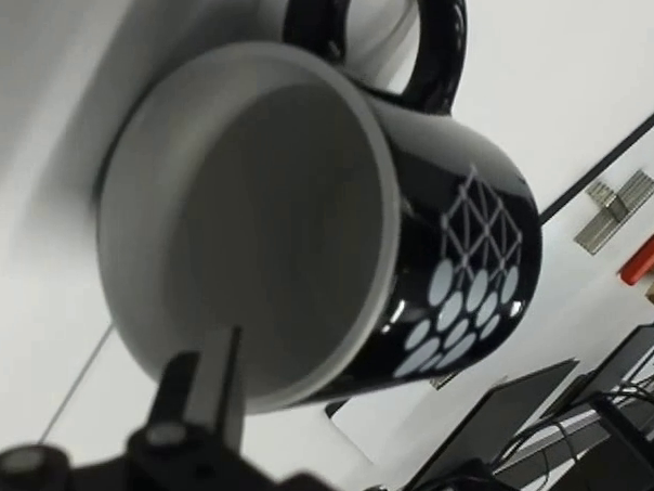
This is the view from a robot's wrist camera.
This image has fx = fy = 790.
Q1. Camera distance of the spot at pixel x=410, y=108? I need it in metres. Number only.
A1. 0.196

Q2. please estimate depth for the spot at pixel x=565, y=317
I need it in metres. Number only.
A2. 0.720

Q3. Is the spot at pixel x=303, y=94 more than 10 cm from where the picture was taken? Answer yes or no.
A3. Yes.

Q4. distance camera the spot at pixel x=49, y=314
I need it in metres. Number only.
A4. 0.231

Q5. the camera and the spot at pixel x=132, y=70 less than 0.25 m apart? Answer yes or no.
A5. Yes.

